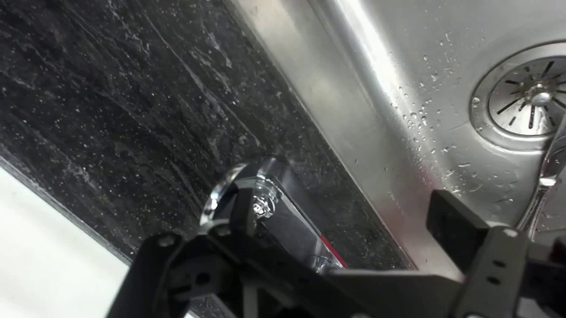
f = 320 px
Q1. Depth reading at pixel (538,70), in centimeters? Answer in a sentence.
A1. From where the picture was taken, pixel (538,70) is about 28.1 centimeters away.

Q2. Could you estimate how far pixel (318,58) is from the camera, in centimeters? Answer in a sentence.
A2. From where the picture was taken, pixel (318,58) is about 26.0 centimeters away.

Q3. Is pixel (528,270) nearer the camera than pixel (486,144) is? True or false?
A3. True.

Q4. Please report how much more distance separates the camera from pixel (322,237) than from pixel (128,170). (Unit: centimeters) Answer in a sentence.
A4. Pixel (322,237) is farther from the camera than pixel (128,170) by 4.0 centimeters.

